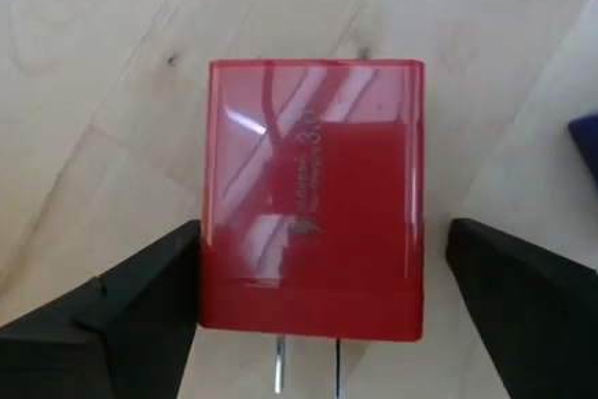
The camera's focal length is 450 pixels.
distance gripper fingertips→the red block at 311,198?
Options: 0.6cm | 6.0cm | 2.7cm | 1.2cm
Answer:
2.7cm
